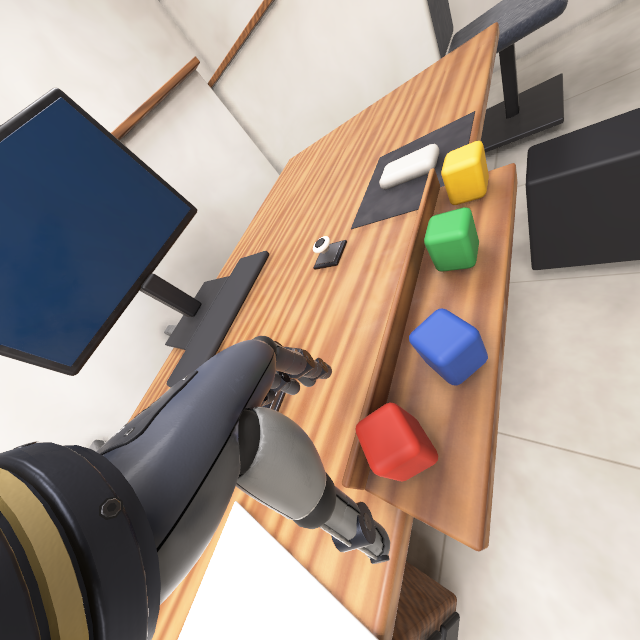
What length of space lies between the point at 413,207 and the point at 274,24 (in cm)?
130.0

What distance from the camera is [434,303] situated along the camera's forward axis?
0.300 metres

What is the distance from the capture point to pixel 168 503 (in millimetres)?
59

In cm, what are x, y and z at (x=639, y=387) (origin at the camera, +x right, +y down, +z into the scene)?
(87.6, 18.5, 68.5)

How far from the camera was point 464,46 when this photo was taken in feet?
2.324

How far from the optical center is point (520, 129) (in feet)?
4.404

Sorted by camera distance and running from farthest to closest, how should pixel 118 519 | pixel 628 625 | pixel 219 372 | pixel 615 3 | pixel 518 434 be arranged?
pixel 615 3, pixel 518 434, pixel 628 625, pixel 219 372, pixel 118 519

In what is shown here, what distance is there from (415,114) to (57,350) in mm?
1106

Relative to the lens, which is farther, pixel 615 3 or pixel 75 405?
pixel 615 3

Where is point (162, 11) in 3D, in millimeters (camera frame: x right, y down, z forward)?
(-1417, -2775, 2248)

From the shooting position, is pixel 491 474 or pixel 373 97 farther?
pixel 373 97

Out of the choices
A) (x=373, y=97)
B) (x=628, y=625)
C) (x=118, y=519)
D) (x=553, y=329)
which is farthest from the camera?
(x=373, y=97)

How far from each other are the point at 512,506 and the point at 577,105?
190.1cm

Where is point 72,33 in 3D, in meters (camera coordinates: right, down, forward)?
(-1.809, -2.094, 1.827)

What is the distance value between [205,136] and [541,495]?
80.96 inches

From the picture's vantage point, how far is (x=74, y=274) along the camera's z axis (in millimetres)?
640

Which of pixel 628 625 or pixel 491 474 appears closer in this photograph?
pixel 491 474

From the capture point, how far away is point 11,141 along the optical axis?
565 millimetres

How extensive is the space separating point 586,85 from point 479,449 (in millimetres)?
2160

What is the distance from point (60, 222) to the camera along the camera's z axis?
2.039 feet

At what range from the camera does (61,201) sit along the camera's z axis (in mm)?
622

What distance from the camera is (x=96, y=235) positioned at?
2.200ft

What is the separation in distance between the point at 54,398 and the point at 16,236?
0.704 metres
